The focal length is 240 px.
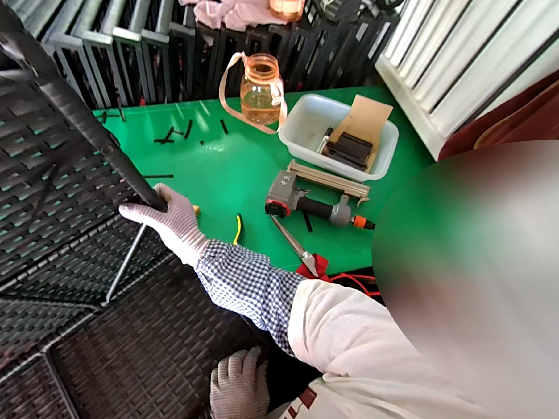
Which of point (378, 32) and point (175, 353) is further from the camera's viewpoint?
point (378, 32)

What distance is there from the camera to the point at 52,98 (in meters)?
0.189

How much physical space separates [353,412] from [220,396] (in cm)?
25.2

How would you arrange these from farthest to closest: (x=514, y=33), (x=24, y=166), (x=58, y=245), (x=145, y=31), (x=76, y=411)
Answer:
1. (x=145, y=31)
2. (x=514, y=33)
3. (x=76, y=411)
4. (x=58, y=245)
5. (x=24, y=166)

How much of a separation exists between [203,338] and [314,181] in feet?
1.373

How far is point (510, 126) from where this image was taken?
1.424 ft

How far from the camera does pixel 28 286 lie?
1.060 ft

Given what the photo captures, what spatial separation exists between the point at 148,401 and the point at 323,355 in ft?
1.070

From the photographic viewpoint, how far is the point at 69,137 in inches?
9.17

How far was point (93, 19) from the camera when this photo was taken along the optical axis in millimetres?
609

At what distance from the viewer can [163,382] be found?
423mm

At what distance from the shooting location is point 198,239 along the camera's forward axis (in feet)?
1.282

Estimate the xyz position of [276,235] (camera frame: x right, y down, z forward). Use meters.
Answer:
(-0.006, 0.060, 0.558)

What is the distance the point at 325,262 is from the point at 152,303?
362 millimetres

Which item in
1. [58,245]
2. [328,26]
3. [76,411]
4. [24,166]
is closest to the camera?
[24,166]

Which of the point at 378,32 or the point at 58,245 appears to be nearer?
the point at 58,245

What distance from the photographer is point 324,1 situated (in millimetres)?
637

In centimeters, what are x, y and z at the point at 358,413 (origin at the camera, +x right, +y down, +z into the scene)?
(7.2, 18.6, 21.9)

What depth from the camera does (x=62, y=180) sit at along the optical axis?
255mm

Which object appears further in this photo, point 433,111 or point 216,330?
point 433,111

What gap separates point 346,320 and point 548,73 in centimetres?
51.1

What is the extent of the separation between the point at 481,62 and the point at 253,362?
28.93 inches

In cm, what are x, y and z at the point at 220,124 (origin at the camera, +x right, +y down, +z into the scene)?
(-17.2, -24.7, 69.9)
